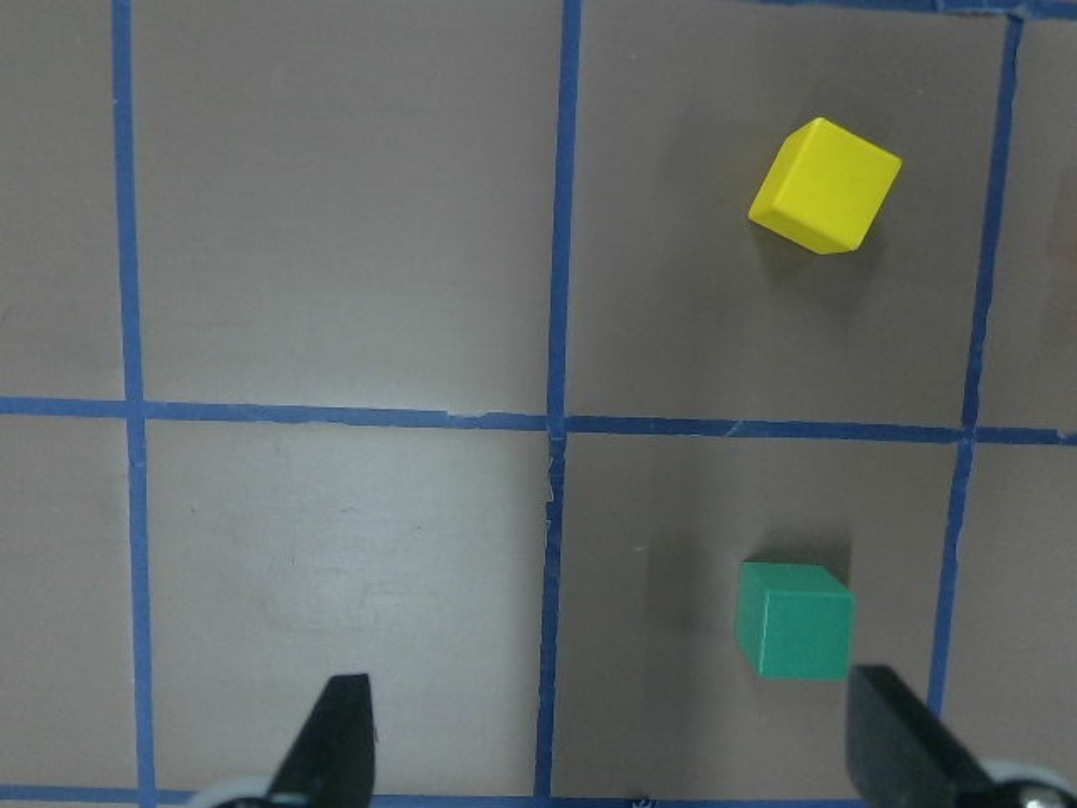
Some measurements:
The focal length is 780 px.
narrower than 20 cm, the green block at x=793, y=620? yep
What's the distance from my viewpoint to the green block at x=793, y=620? roughly 16.5 in
